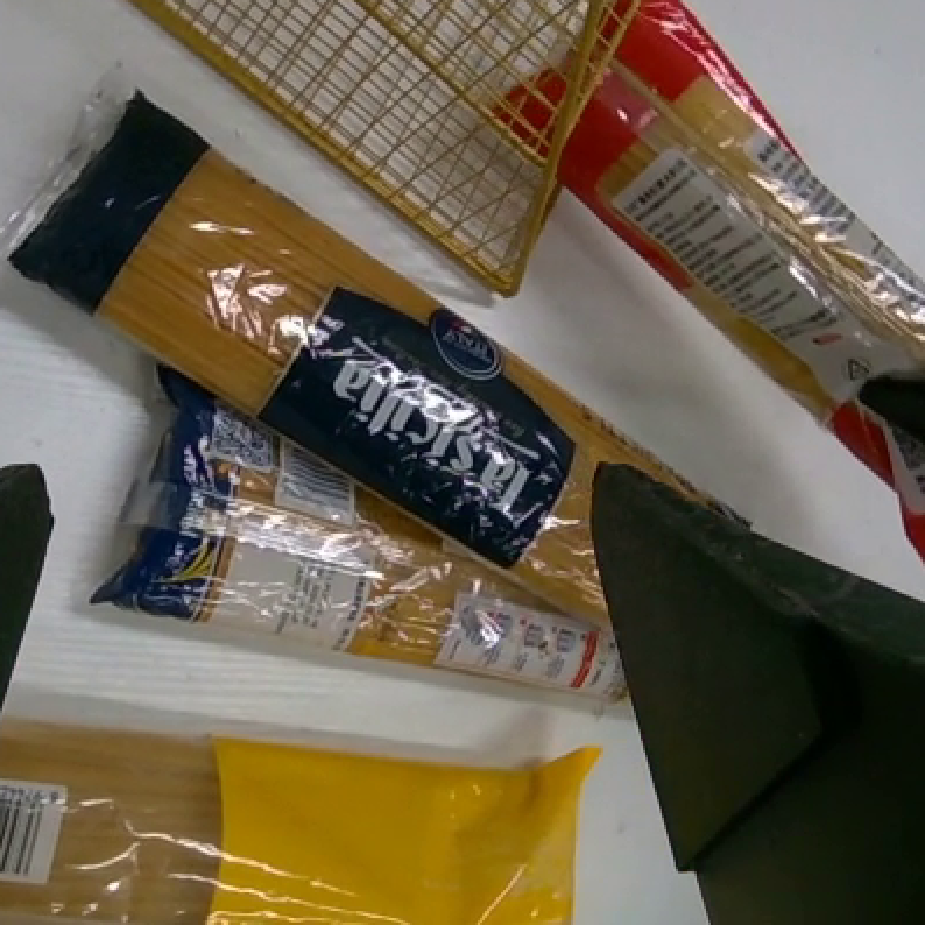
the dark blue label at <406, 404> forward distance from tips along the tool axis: 10.3 cm.
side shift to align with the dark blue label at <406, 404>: 2.5 cm right.
